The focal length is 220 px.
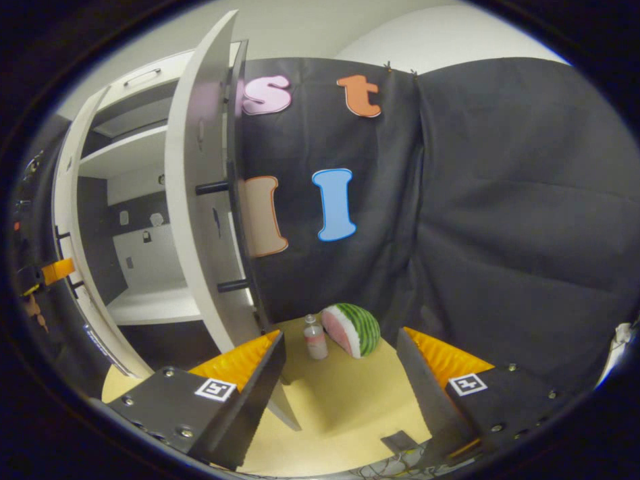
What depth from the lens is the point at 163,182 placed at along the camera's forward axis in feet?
1.47

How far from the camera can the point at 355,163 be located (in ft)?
2.40

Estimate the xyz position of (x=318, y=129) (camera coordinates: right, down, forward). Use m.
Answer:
(-0.014, -0.434, 0.661)

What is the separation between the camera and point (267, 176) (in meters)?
0.65

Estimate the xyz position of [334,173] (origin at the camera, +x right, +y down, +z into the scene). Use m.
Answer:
(0.048, -0.263, 0.721)

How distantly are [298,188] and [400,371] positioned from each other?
2.416ft

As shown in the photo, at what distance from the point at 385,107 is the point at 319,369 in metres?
1.11

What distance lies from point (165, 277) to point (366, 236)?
720 mm

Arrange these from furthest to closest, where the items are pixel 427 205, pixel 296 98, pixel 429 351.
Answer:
pixel 427 205 → pixel 296 98 → pixel 429 351

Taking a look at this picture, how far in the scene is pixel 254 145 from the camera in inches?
23.65

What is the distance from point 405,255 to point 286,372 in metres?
0.72

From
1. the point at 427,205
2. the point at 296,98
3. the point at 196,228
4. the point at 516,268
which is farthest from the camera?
the point at 427,205

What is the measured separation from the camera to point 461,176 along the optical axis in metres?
0.59

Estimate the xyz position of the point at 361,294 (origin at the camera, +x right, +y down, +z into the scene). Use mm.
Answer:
(179, 271, 901)

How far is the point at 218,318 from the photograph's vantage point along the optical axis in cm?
14.7

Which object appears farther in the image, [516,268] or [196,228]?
[516,268]

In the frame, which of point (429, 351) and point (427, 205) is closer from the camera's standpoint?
point (429, 351)

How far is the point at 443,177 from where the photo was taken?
2.216 feet

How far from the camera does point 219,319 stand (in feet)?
0.48

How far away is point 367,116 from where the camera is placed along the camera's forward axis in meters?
0.69

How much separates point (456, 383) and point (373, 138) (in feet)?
2.79

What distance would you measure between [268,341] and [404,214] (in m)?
0.82

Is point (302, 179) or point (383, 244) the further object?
point (383, 244)
